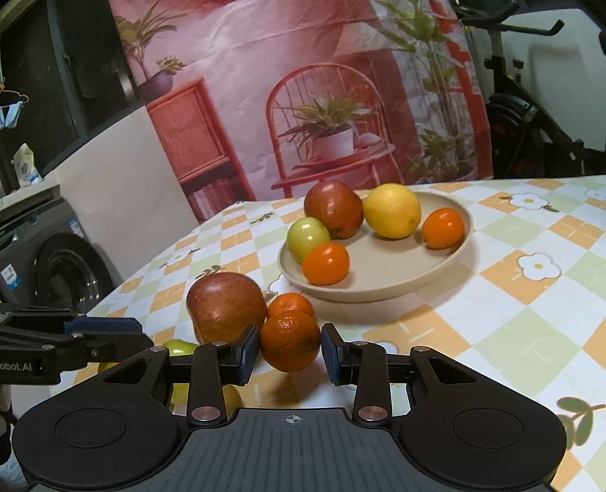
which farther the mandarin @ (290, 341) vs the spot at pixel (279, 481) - The mandarin @ (290, 341).
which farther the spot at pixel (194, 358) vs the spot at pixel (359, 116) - The spot at pixel (359, 116).
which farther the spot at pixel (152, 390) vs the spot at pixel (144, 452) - The spot at pixel (152, 390).
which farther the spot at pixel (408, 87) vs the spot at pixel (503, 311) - The spot at pixel (408, 87).
